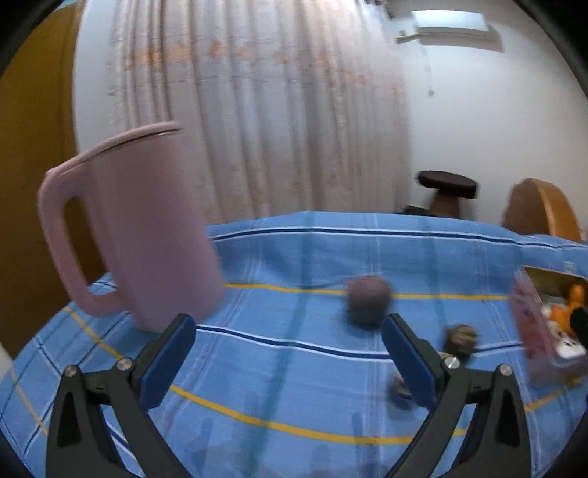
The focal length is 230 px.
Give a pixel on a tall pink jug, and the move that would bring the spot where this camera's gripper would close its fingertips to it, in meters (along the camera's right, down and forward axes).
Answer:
[136, 228], offset (-0.137, -0.056, 0.040)

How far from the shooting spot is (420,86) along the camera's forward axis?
1542mm

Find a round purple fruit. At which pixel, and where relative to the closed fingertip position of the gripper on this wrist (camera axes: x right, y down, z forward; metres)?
[368,300], offset (0.073, 0.009, 0.060)

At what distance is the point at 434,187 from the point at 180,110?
1.837 m

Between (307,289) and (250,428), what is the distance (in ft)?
0.552

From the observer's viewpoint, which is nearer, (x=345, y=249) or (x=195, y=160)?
(x=345, y=249)

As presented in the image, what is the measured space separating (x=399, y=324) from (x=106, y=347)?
0.301 meters

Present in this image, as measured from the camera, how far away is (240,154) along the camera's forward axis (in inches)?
33.43

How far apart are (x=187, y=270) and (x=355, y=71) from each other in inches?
67.00

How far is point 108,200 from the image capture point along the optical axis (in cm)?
14.9

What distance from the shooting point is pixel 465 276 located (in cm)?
21.2

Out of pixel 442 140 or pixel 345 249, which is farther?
pixel 442 140

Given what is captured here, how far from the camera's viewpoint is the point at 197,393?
0.152 m

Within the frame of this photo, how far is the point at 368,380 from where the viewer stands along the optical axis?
0.503 ft

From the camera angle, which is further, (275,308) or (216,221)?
(216,221)

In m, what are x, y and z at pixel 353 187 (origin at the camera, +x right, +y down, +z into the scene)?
(0.460, -0.444, 1.472)

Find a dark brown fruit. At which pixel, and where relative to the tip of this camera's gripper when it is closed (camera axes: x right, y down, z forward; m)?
(461,336), offset (0.155, 0.041, 0.014)

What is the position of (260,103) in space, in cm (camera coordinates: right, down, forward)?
(-12.7, -70.4, 89.7)

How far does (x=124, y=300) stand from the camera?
0.194 metres

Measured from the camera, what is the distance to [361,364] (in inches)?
6.64
